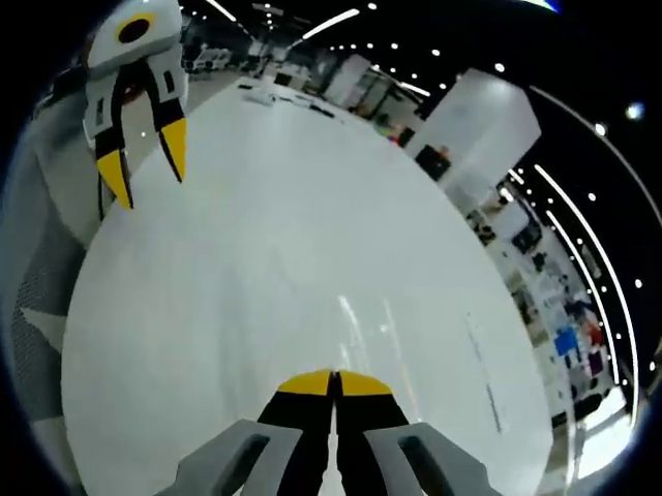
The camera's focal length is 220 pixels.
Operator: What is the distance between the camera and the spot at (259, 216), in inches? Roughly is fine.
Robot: 10
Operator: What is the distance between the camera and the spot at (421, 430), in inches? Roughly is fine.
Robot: 2
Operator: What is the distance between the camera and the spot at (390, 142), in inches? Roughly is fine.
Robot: 50
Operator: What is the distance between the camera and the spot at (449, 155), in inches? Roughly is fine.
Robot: 82
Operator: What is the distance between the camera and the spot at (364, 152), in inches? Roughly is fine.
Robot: 28
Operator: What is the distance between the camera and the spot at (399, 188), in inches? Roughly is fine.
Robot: 25
